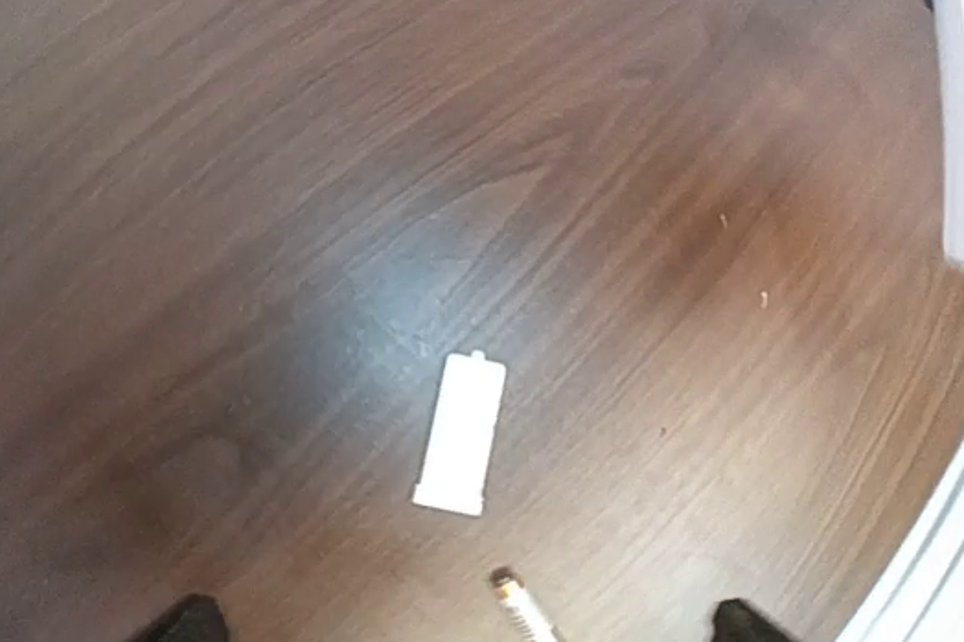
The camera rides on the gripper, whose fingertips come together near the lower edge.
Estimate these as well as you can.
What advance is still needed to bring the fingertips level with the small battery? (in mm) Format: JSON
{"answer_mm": 99}
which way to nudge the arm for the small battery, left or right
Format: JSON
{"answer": "right"}
